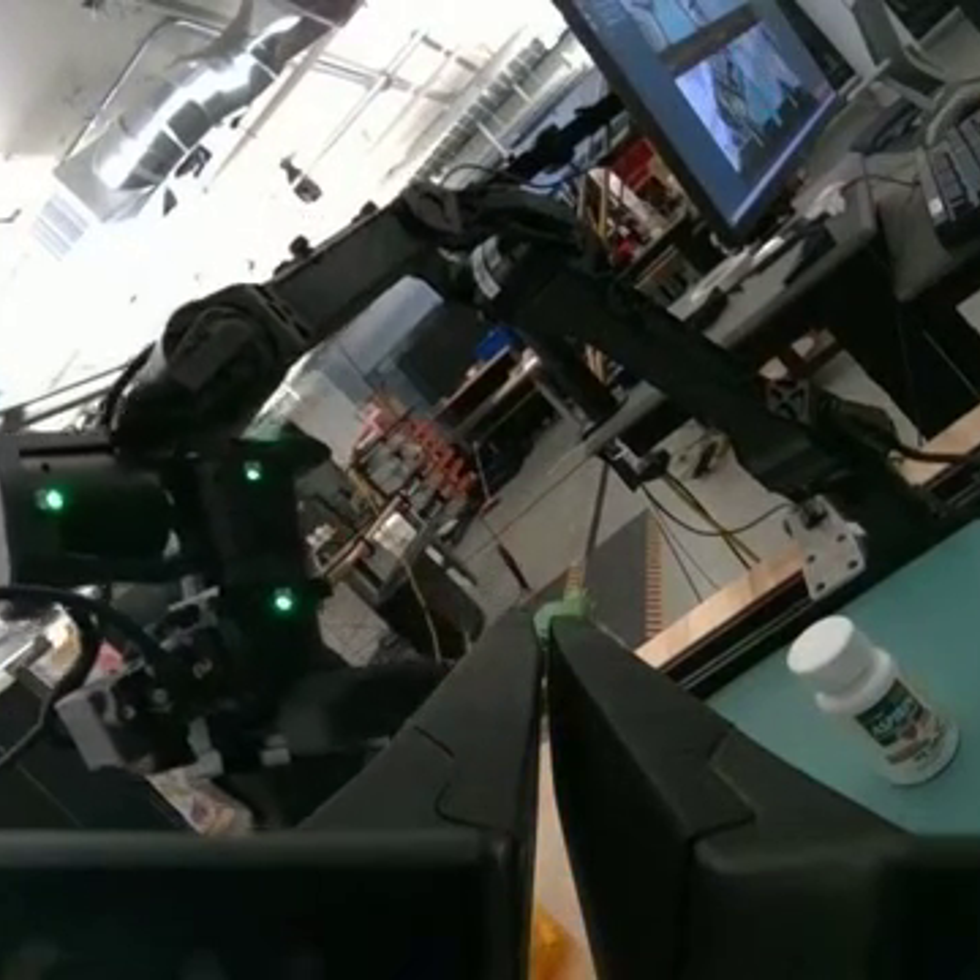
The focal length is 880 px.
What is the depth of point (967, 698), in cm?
51.3
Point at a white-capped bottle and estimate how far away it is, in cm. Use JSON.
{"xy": [839, 662], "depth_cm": 48.3}
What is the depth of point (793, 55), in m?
1.311
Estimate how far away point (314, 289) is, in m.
0.464
